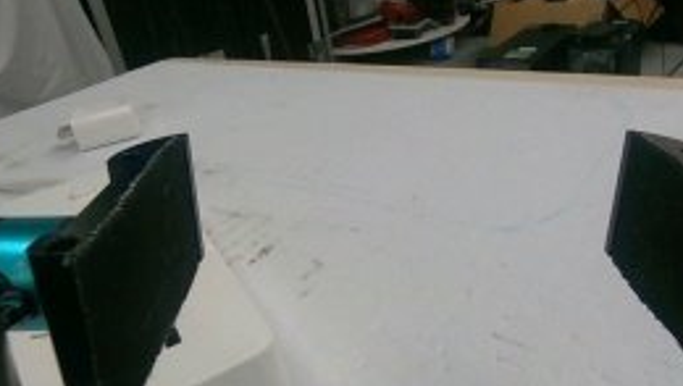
The actual distance between the spot at pixel column 461, row 177 and the spot at pixel column 434, row 240 is close to 6.3 cm.
Looking at the spot at pixel column 434, row 240 and the spot at pixel column 516, row 66, the one further back is the spot at pixel column 516, row 66.
By my estimate, the spot at pixel column 345, row 174 is 34.6 cm from the camera.
The spot at pixel column 382, row 38 sits 327.4 cm from the camera.
Along the camera's viewing axis, the spot at pixel column 413, row 208 is 29.5 cm out.
In camera coordinates, the spot at pixel column 461, row 177 has a depth of 31.7 cm.
The estimated depth of the spot at pixel column 421, row 161 from the camera is 34.4 cm.
